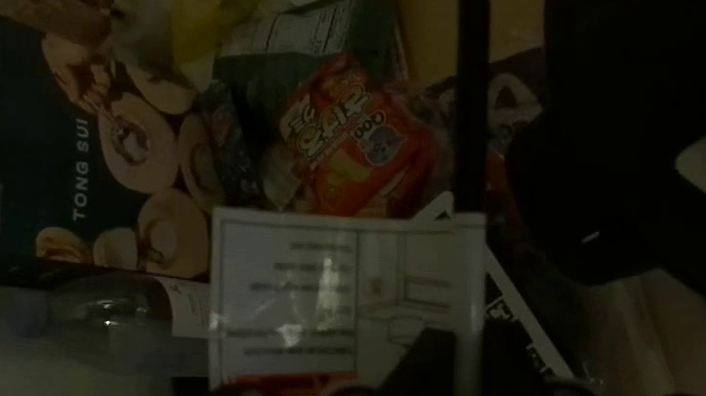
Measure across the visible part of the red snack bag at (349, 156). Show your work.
Physical size ≈ 11.5 cm
Edges: (306, 200), (399, 107)
Size in the image = √((399 − 306)² + (200 − 107)²) = 132 px
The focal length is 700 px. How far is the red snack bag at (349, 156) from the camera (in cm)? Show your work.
Depth = focal length × physical size ÷ size in the image = 700 × 11.5 ÷ 132 = 61.0 cm
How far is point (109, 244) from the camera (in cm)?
63.2
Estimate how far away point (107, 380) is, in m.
0.707
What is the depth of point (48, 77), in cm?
61.0
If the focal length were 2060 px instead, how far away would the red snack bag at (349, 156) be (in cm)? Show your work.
Depth = focal length × physical size ÷ size in the image = 2060 × 11.5 ÷ 132 = 179.5 cm
